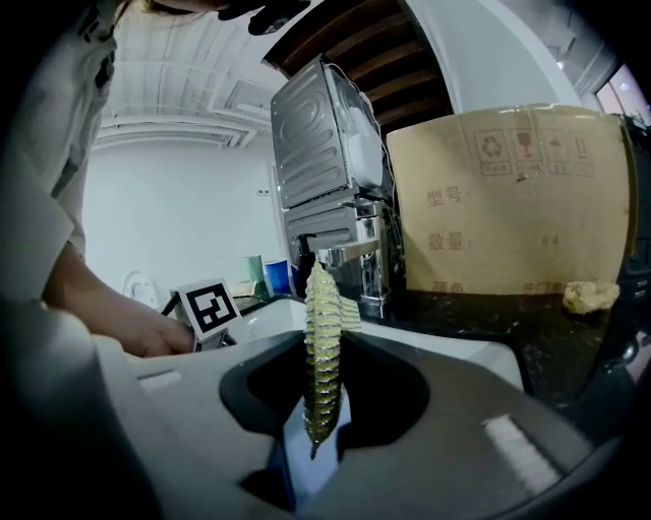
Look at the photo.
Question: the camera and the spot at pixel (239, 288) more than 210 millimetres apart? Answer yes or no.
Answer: Yes.

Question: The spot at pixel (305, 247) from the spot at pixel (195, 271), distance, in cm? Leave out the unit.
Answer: 200.4

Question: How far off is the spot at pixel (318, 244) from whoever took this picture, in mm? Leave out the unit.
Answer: 760

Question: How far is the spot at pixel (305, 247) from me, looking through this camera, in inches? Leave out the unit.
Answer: 13.7

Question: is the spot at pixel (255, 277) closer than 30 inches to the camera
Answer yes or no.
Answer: Yes.

